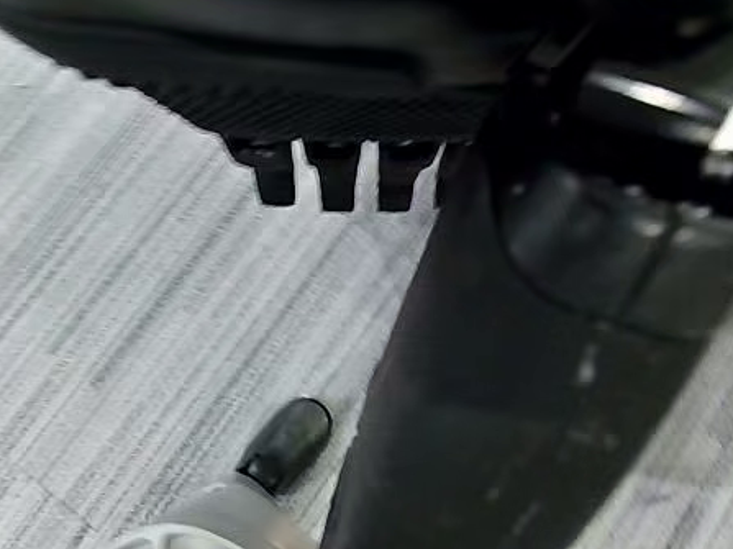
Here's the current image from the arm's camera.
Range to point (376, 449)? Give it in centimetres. 7.7
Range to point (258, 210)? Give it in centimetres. 65.8
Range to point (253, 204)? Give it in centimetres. 66.0
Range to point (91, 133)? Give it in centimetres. 68.7
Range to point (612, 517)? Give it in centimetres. 60.7
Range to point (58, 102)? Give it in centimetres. 69.9
